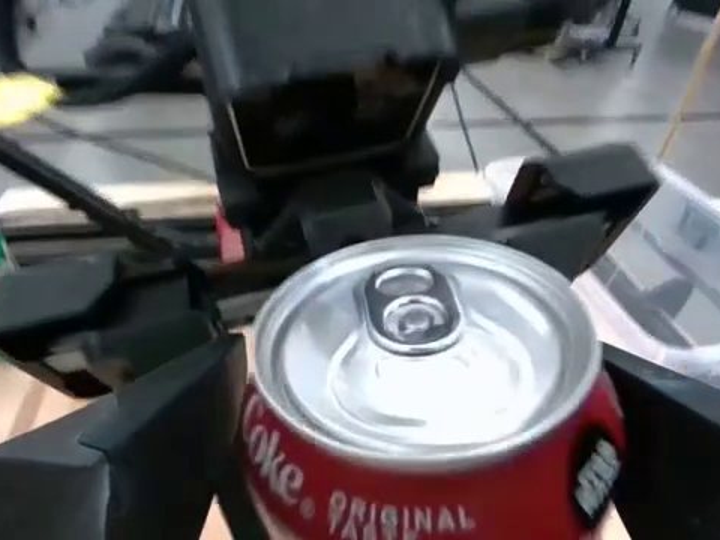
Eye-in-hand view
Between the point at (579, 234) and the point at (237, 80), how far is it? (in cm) 9.3 cm
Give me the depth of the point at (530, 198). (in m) 0.142 m
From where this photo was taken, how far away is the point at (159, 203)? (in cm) 57.8 cm
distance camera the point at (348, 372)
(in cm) 7.8 cm
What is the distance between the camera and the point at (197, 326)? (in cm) 11.5 cm
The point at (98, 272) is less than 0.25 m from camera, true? yes
